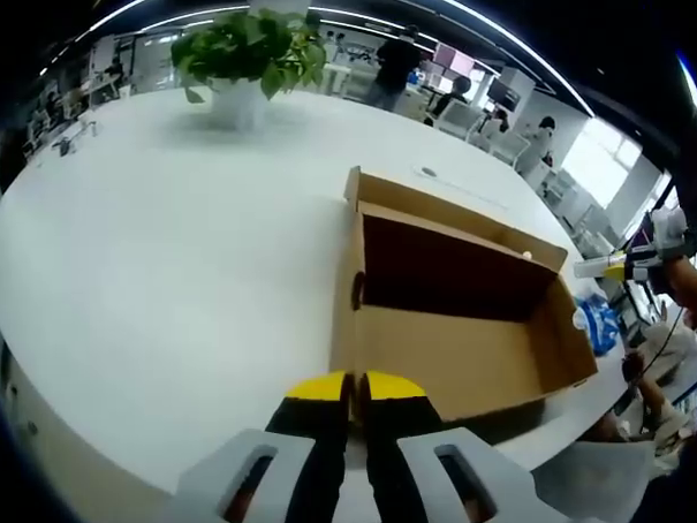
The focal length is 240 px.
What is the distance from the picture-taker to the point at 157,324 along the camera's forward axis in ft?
0.555

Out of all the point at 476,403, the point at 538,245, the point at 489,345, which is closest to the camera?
the point at 476,403

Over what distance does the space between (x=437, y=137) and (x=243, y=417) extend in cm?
101.2

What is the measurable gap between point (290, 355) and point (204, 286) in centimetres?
11.0

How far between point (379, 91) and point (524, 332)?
110.64 inches

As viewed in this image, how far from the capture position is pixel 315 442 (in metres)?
0.058

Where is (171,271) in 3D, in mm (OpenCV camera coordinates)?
(-189, 10, 208)

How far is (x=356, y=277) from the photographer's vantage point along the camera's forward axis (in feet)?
0.466

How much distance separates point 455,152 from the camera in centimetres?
75.6

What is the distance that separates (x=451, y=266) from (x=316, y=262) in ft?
0.469

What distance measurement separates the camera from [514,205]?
60.0cm

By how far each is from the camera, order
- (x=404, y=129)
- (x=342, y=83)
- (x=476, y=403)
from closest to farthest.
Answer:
(x=476, y=403) < (x=404, y=129) < (x=342, y=83)

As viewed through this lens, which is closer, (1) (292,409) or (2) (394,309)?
(1) (292,409)

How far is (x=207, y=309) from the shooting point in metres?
0.197

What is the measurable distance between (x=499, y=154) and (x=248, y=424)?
135.36 inches

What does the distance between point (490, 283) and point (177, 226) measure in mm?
380

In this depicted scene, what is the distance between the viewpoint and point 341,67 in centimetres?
242.7

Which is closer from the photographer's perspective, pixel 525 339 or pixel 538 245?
pixel 525 339

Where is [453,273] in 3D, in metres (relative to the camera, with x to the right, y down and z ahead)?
(0.106, 0.012, 0.230)

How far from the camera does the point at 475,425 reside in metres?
0.172

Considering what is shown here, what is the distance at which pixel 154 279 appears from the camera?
196 mm

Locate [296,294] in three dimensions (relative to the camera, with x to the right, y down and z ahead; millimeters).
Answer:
(-51, 32, 234)
